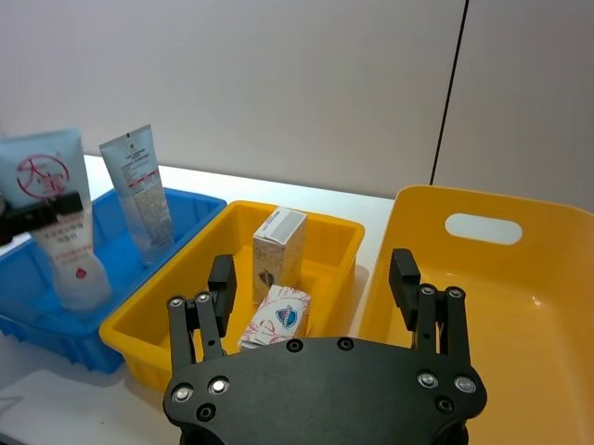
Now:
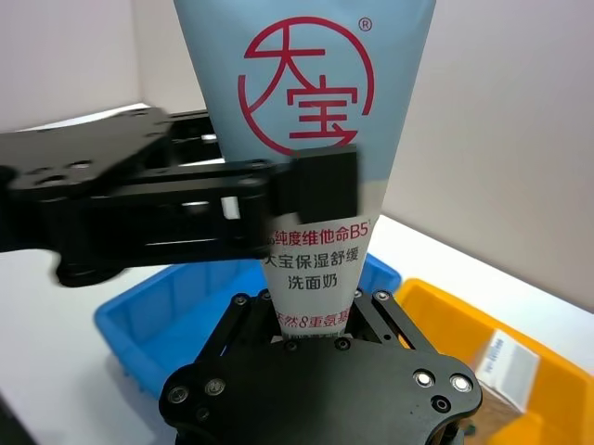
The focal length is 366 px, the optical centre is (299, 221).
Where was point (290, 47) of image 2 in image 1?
moved
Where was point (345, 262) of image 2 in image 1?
moved
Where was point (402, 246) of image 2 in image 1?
[250, 194]
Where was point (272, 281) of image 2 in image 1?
moved
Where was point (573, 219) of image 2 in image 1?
[355, 135]
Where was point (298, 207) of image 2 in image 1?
moved
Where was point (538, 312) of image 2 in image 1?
[356, 212]
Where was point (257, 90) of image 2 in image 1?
moved
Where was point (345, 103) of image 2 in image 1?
moved
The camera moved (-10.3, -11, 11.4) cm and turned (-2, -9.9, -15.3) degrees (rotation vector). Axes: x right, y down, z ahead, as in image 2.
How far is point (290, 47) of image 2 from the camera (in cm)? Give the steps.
Same point in image 1: it moved, so can't triangulate
Depth by eye ≈ 8.2 cm
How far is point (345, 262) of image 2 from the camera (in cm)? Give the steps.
Same point in image 1: it moved, so can't triangulate
Depth by eye ≈ 11.8 cm
